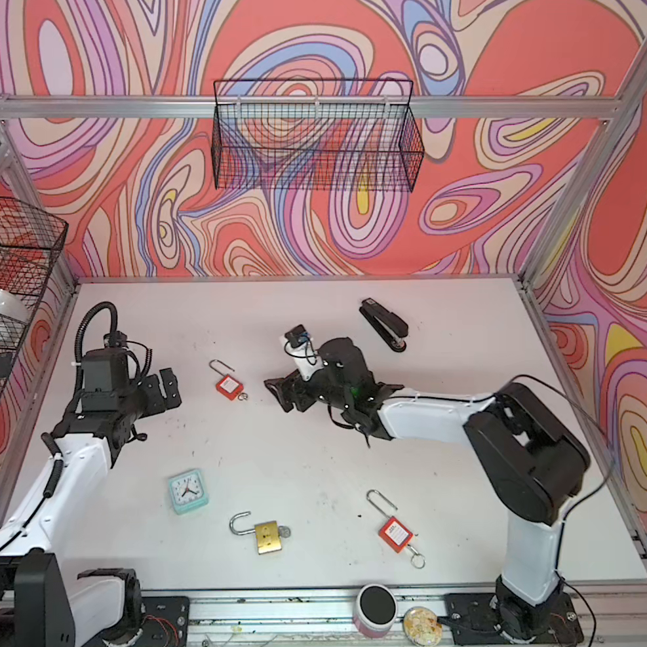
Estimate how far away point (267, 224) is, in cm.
116.5
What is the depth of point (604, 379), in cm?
100.5
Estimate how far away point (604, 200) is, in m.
1.019
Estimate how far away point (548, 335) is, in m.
1.196
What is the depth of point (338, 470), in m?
0.915
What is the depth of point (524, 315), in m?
1.179
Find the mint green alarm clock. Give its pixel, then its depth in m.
(189, 494), 0.855 m
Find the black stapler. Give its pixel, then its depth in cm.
(393, 330), 108.1 cm
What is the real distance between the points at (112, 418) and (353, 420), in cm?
35.2
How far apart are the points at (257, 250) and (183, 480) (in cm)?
59.7
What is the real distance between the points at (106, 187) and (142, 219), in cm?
10.6
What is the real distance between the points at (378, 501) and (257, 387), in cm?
33.3
